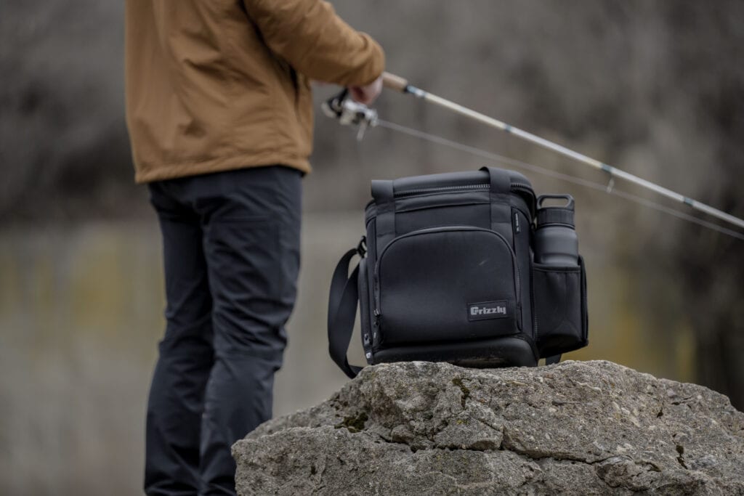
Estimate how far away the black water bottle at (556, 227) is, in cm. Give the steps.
Endpoints: (556, 194), (556, 267)
Physical size ≈ 12.4 cm
Size in the image = 267 − 194 = 73 px
Focal length ≈ 3310 px
Distance = focal length × physical size / size in the image = 3310 × 12.4 / 73 = 562.2 cm
